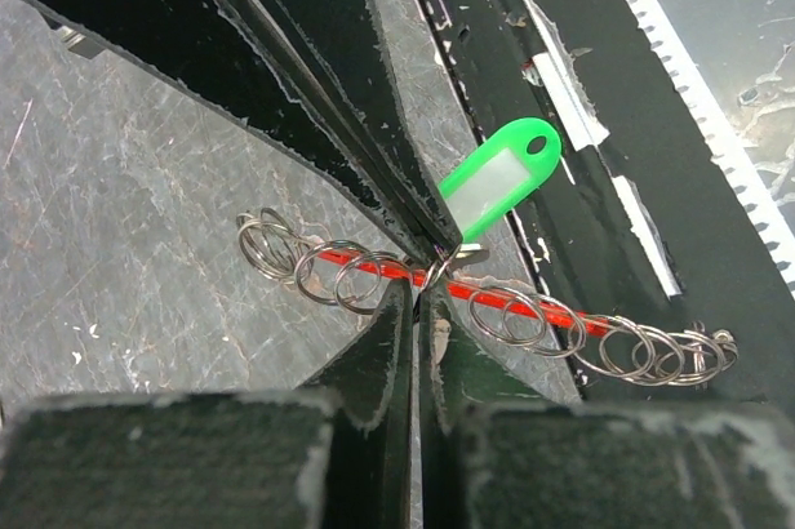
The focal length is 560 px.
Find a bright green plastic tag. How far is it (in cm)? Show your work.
Location: (509, 167)
Edges: (478, 147), (521, 199)
Span in pixels = √((521 − 478)² + (199 − 147)²) = 67 px
Physical span ≈ 1.9 cm
Distance = focal length × physical span / span in pixels = 560 × 1.9 / 67 = 15.9 cm
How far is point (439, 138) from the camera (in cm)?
36.3
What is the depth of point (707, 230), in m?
0.293
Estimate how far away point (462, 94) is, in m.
0.365
